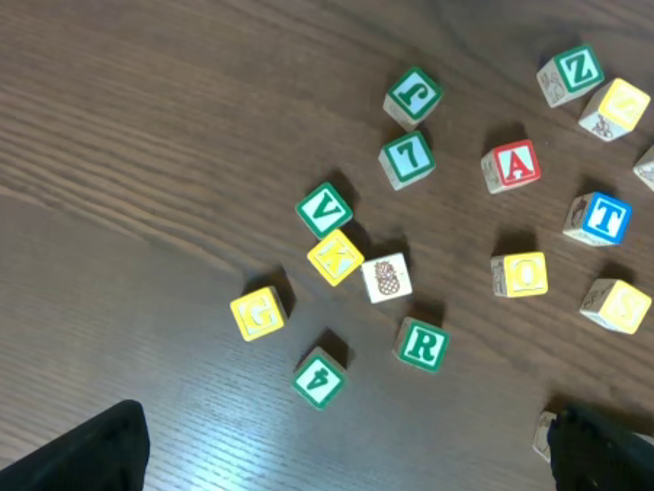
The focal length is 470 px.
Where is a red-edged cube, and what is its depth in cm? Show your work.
Position in the image: (510, 167)
Edge pixels: (484, 174), (537, 158)
Size in pixels = √((537 − 484)² + (174 − 158)²) = 55 px
True size ≈ 3.8 cm
Distance = focal length × true size / size in pixels = 470 × 3.8 / 55 = 32.5 cm
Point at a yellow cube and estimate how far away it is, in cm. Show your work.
Position in the image: (336, 256)
Edge pixels: (320, 241), (349, 273)
Size in pixels = √((349 − 320)² + (273 − 241)²) = 43 px
True size ≈ 3.1 cm
Distance = focal length × true size / size in pixels = 470 × 3.1 / 43 = 33.9 cm
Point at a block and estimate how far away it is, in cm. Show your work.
Position in the image: (618, 106)
Edge pixels: (594, 97), (637, 124)
Size in pixels = √((637 − 594)² + (124 − 97)²) = 51 px
True size ≈ 3.6 cm
Distance = focal length × true size / size in pixels = 470 × 3.6 / 51 = 33.2 cm
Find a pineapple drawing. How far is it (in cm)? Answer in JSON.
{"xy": [385, 273], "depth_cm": 33.4}
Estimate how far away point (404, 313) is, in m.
0.364
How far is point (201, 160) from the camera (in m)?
0.363
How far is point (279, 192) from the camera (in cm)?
36.4
